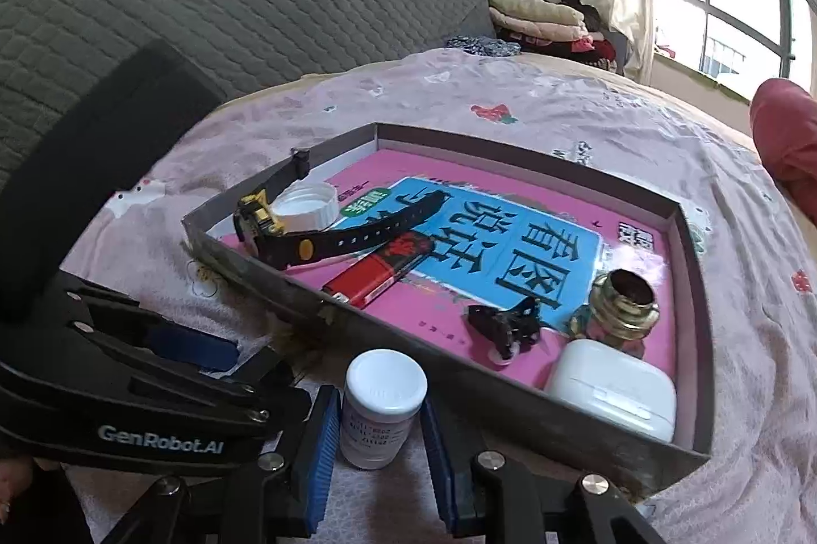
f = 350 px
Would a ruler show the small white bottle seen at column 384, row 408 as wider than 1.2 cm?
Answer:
Yes
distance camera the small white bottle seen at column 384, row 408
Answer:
10.3 cm
